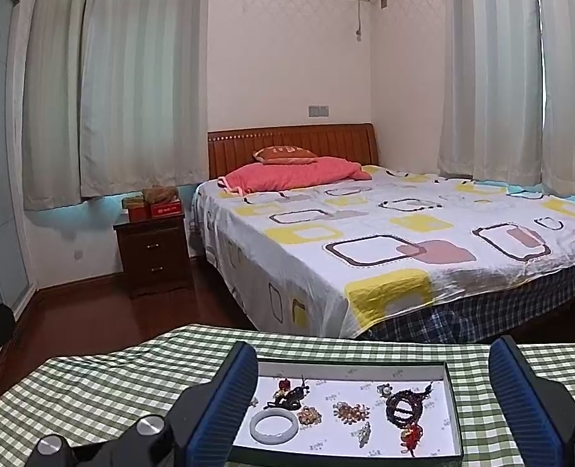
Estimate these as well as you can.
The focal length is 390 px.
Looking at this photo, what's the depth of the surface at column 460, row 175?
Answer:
The surface at column 460, row 175 sits about 2.23 meters away.
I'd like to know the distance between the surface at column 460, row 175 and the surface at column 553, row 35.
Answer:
1.07 meters or so.
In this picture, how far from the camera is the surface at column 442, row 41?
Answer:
Its depth is about 2.27 meters.
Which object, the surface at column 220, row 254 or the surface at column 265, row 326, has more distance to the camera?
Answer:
The surface at column 220, row 254 is the farther one.
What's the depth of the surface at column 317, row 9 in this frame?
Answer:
2.82 meters.
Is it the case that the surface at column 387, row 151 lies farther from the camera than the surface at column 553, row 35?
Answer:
Yes.
